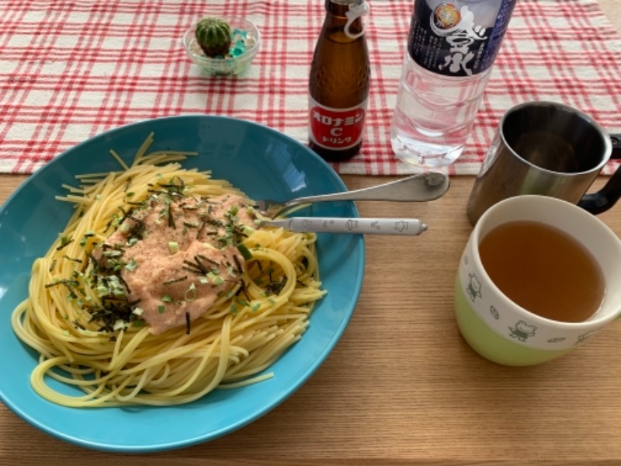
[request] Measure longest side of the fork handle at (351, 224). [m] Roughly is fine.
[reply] 0.11m.
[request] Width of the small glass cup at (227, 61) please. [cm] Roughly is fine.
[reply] 6cm.
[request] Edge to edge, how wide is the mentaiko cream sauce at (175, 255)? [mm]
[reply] 98mm.
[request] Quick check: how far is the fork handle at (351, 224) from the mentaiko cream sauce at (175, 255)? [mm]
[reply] 116mm.
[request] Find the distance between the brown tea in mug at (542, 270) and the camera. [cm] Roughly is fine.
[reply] 49cm.
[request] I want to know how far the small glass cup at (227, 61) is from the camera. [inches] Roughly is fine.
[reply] 27in.
